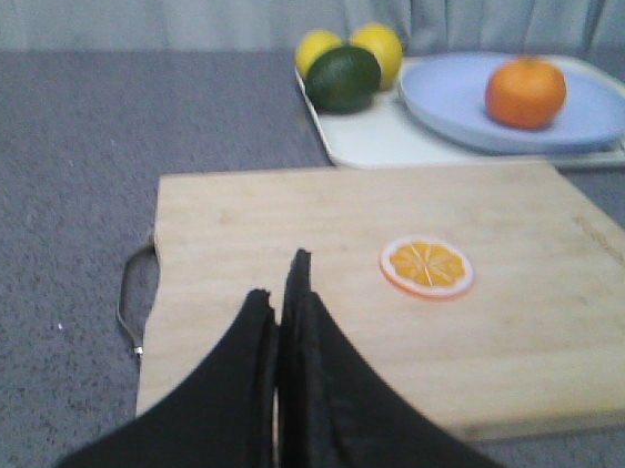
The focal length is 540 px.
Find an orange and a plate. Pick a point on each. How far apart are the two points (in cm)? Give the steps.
Orange: pixel (525, 94), depth ~ 52.4 cm
Plate: pixel (441, 89), depth ~ 63.8 cm
Offset in the image plane ~ 5.7 cm
Depth offset = 63.8 - 52.4 = 11.4 cm
Distance = sqrt(offset in the image plane**2 + depth offset**2) = sqrt(5.7**2 + 11.4**2) = 12.7 cm
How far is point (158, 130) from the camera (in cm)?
54.5
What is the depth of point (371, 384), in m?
0.08
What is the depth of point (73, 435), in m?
0.25
